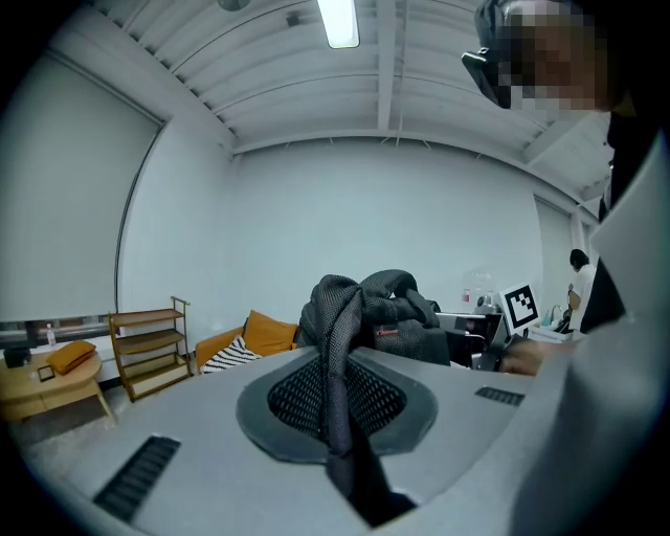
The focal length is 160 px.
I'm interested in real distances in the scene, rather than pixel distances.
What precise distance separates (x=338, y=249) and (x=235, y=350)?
127.7 centimetres

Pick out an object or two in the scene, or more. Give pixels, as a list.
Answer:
- black mesh shoulder strap (338, 344)
- wooden shelf (146, 347)

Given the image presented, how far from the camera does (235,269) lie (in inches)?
63.15

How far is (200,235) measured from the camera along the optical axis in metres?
1.42

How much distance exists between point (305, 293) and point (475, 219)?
1.86 meters

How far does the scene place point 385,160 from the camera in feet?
4.69

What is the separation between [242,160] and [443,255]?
104.93 inches

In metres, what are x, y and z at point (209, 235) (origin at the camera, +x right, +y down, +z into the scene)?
(-1.439, -0.375, 1.539)

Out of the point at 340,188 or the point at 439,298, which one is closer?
the point at 439,298

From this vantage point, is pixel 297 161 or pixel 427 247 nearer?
pixel 427 247

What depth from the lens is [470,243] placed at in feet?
4.04

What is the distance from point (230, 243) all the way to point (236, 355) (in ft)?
4.00

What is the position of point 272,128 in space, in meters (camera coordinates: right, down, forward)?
(-0.739, -1.686, 1.469)

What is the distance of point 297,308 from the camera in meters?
1.46

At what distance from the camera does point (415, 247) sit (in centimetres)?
132.8

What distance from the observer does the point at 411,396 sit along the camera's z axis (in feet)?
0.18

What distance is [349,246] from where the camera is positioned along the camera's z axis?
1.43 meters
